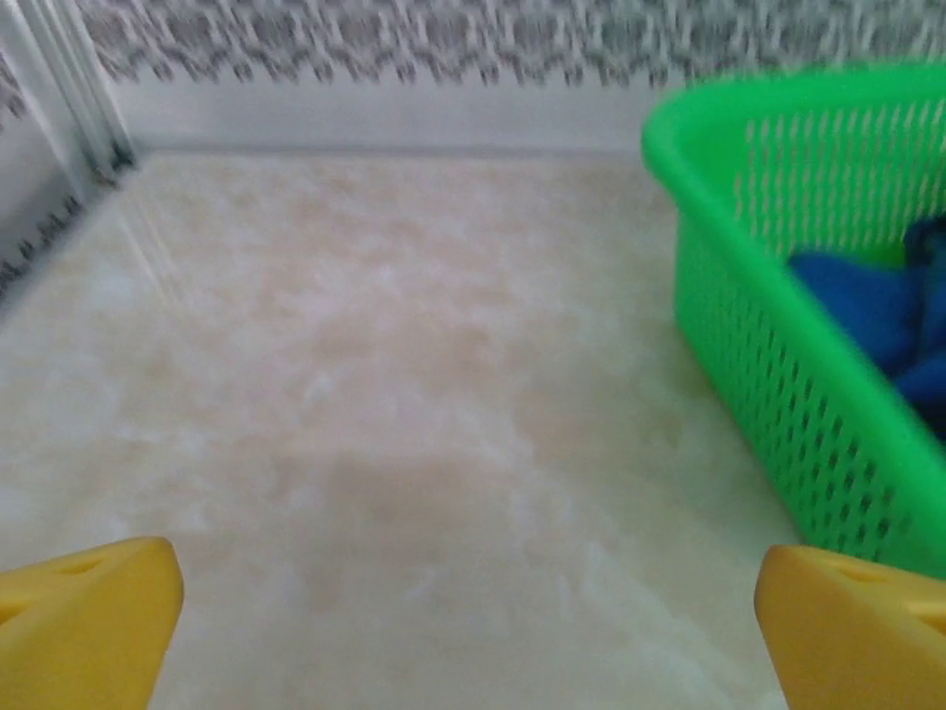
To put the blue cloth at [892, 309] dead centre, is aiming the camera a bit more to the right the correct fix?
yes
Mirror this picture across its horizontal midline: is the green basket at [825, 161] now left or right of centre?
right
